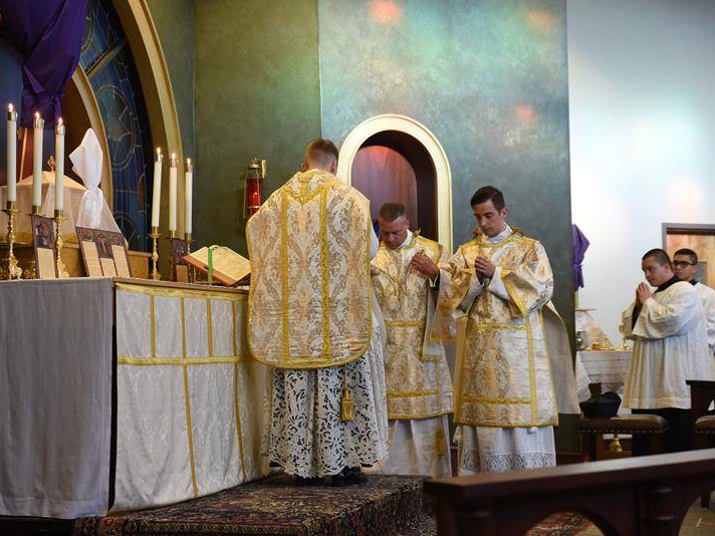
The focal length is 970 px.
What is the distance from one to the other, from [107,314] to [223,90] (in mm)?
4463

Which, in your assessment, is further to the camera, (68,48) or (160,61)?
(160,61)

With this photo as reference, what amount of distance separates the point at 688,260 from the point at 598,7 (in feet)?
16.4

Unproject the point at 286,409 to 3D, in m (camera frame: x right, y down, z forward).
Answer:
(-0.35, 0.70, 4.76)

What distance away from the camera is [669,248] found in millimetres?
13015

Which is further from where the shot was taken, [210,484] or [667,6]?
[667,6]

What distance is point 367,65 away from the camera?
8.32m

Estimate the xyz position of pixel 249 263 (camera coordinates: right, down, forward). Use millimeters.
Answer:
(-610, -26, 5457)

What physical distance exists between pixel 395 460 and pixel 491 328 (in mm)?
1117

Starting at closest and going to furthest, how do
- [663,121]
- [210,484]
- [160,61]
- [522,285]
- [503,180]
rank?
[210,484]
[522,285]
[160,61]
[503,180]
[663,121]

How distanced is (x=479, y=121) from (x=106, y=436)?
5.63 m

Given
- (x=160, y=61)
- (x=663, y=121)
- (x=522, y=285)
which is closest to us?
(x=522, y=285)

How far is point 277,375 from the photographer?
4.86 m

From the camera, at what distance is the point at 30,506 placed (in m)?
4.05

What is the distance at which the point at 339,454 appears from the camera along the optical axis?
468 centimetres

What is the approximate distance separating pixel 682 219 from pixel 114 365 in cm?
1008

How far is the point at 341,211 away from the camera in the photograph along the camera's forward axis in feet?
15.9

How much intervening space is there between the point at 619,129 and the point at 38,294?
966 centimetres

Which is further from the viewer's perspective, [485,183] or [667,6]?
[667,6]

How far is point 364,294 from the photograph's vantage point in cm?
479

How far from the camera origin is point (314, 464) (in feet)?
15.5

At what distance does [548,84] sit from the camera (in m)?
9.05

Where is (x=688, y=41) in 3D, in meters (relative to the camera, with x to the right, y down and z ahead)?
(4.42, -3.03, 12.95)
